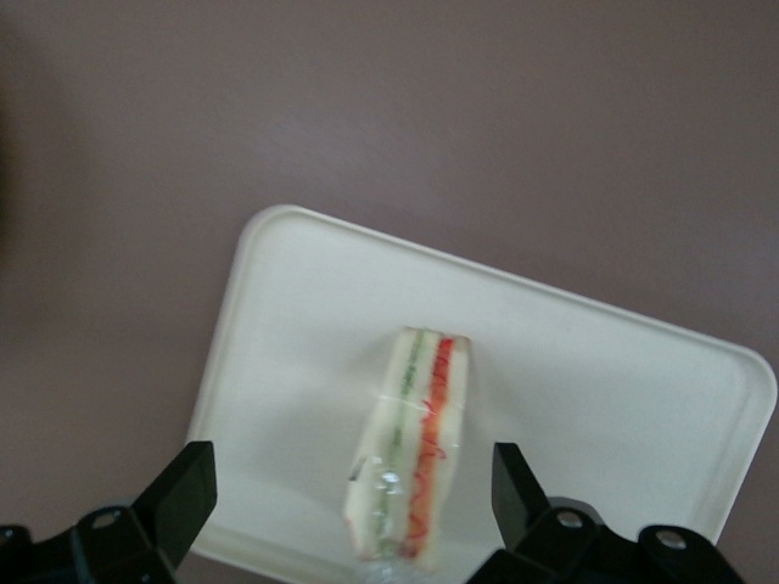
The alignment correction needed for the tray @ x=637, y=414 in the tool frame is 182 millimeters to the right and 54 millimeters down.
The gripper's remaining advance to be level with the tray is 153 millimeters.
